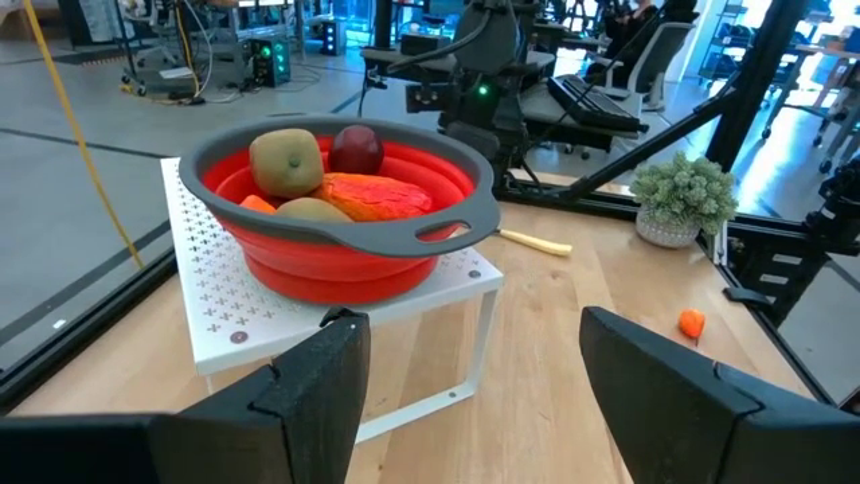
> am i left of the dark red ball at (356, 153)
No
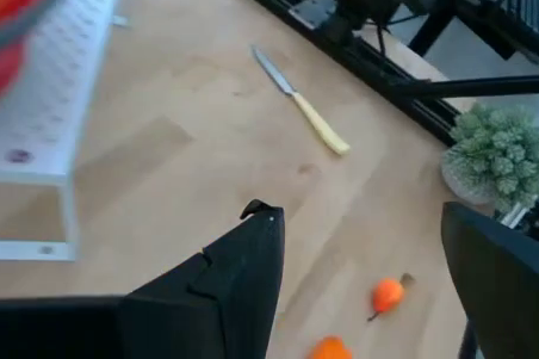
> am i left of the small red-orange pear-shaped toy fruit at (388, 293)
Yes
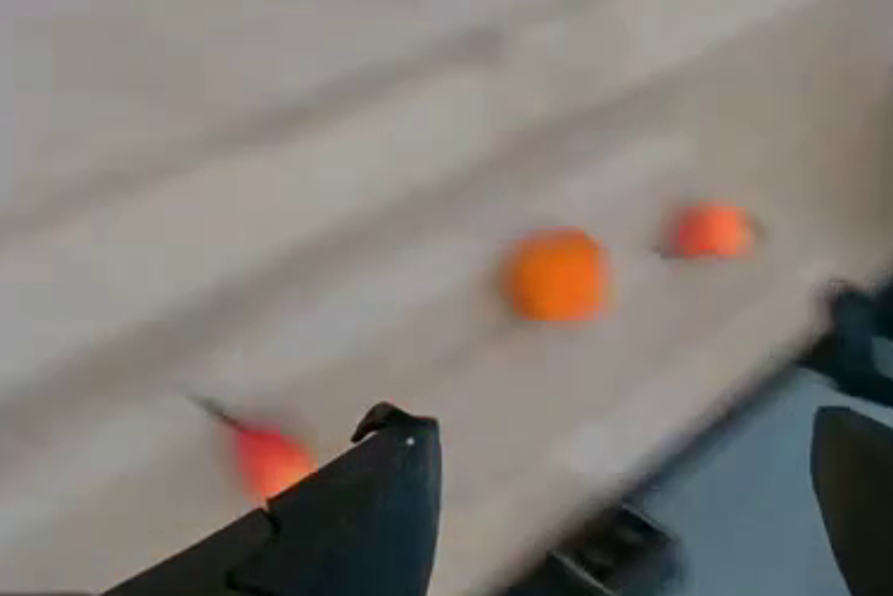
> am i left of the small red-orange pear-shaped toy fruit at (713, 224)
Yes
